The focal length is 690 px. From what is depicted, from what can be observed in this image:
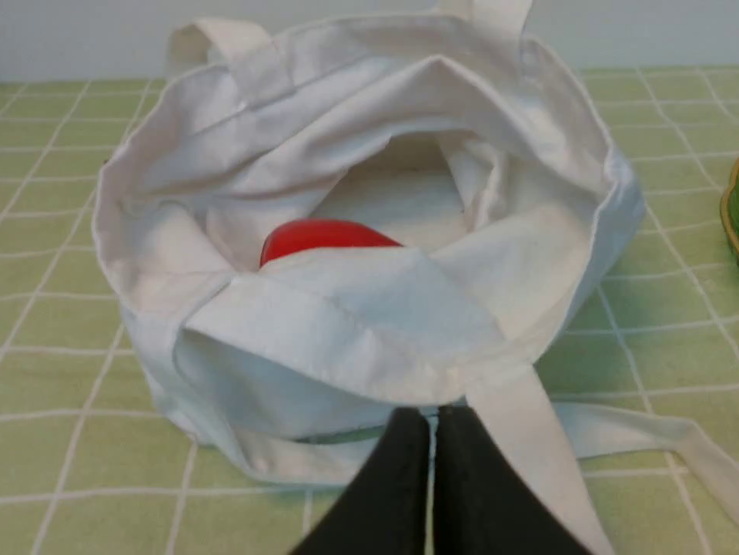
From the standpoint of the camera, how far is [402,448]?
97 mm

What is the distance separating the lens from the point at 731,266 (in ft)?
1.161

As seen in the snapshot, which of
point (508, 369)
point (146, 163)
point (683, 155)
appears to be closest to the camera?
point (508, 369)

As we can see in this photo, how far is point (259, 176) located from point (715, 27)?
1.226ft

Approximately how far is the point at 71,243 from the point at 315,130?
5.92 inches

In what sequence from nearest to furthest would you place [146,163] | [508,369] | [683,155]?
1. [508,369]
2. [146,163]
3. [683,155]

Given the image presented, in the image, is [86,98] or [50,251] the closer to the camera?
[50,251]

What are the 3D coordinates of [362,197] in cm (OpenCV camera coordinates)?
(-0.4, -4.5, 39.5)

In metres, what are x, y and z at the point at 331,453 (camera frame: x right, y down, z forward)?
(-0.015, 0.069, 0.274)

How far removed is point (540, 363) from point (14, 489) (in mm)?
217

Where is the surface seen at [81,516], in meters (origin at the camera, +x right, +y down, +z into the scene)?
(-0.104, 0.087, 0.262)

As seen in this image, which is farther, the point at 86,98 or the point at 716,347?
the point at 86,98

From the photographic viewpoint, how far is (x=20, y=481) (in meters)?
0.275

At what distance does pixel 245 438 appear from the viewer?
10.69 inches

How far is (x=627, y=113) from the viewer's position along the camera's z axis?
47.2 cm

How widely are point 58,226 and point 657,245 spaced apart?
1.087 ft

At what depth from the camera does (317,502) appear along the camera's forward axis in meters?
0.264

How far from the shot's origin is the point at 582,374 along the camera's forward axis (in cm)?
30.3

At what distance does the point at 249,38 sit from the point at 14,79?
0.295 metres

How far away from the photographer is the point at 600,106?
48.0cm

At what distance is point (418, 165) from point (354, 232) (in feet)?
0.442

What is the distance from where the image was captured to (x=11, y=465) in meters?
0.281

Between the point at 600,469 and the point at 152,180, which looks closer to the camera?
the point at 600,469
